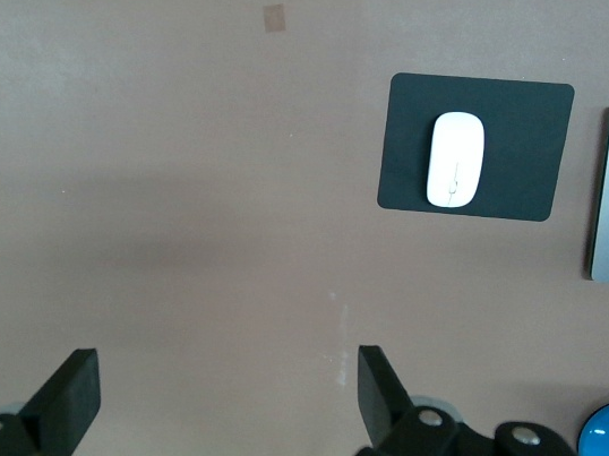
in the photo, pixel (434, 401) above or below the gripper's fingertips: below
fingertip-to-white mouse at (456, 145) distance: 422 millimeters
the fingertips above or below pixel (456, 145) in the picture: below
